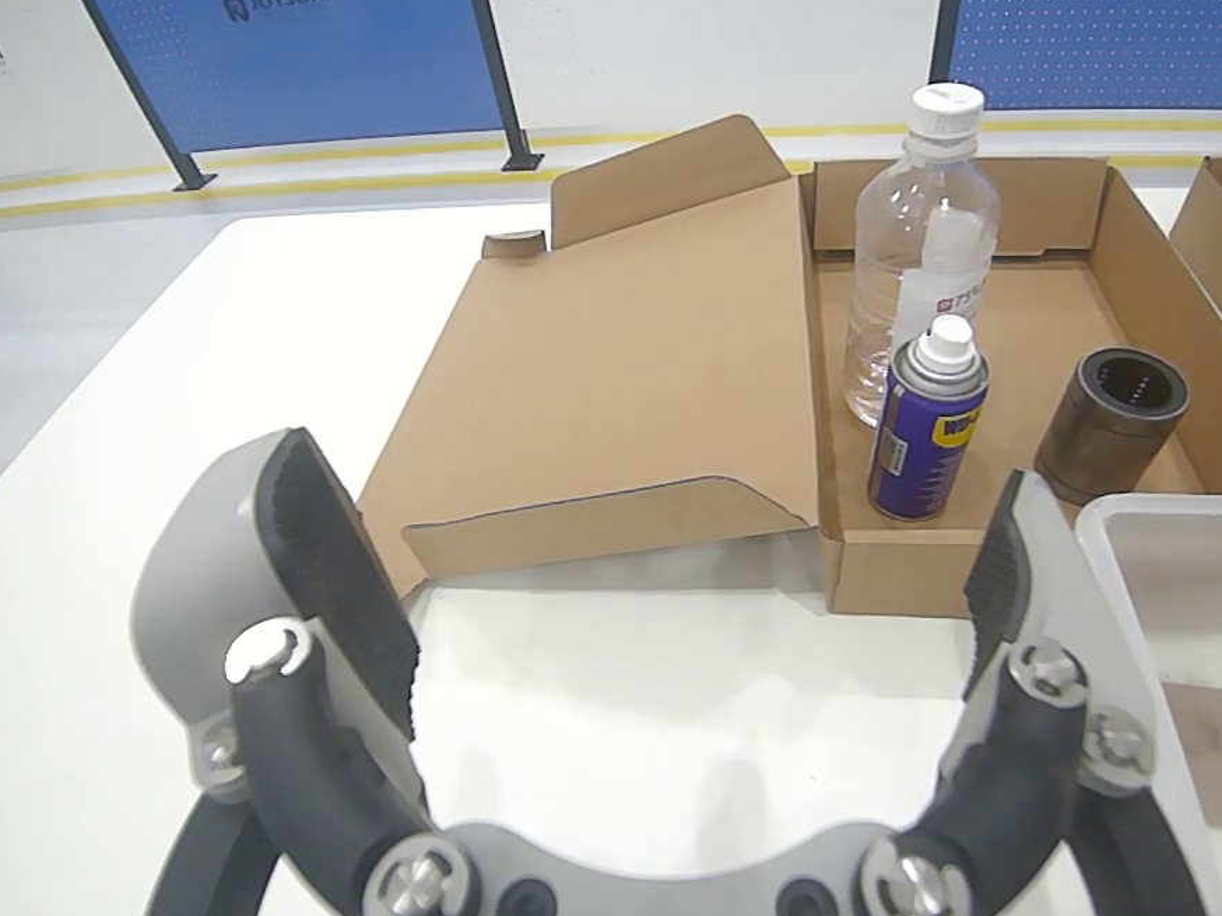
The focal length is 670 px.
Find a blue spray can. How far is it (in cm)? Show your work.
Location: (937, 381)
Edges: (882, 407), (974, 426)
Apparent span = √((974 - 882)² + (426 - 407)²) = 94 px
Actual span ≈ 4.1 cm
Depth = focal length · actual span / apparent span = 670 · 4.1 / 94 = 29.2 cm
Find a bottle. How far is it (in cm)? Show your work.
Location: (924, 223)
Edges: (855, 249), (990, 260)
Apparent span = √((990 - 855)² + (260 - 249)²) = 135 px
Actual span ≈ 6.2 cm
Depth = focal length · actual span / apparent span = 670 · 6.2 / 135 = 30.8 cm
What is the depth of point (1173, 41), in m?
1.997
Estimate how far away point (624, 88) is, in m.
2.358
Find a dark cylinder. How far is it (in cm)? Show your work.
Location: (1123, 402)
Edges: (1063, 397), (1154, 456)
Apparent span = √((1154 - 1063)² + (456 - 397)²) = 108 px
Actual span ≈ 4.9 cm
Depth = focal length · actual span / apparent span = 670 · 4.9 / 108 = 30.4 cm
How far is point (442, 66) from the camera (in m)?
2.378
